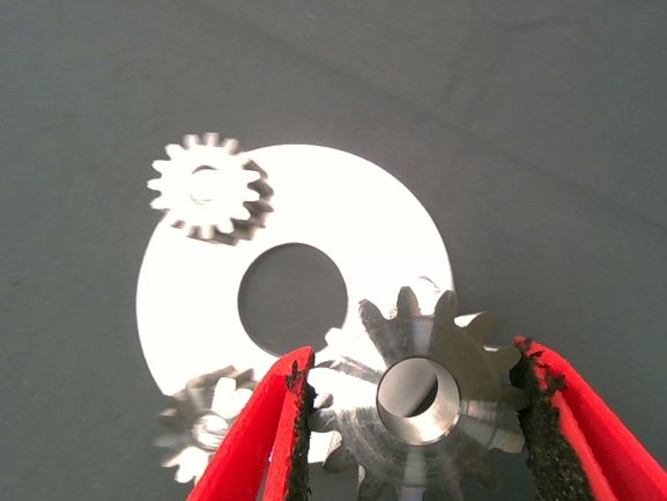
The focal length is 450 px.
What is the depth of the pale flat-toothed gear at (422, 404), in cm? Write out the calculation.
Actual size ~ 3.5 cm
Edge pixels: (335, 385), (516, 425)
Size in pixels = sqrt((516 - 335)**2 + (425 - 385)**2) = 185 px
Depth = focal length * actual size / size in pixels = 450 * 3.5 / 185 = 8.5 cm
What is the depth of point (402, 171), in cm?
20.6
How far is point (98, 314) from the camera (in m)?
0.20
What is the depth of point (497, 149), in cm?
20.8
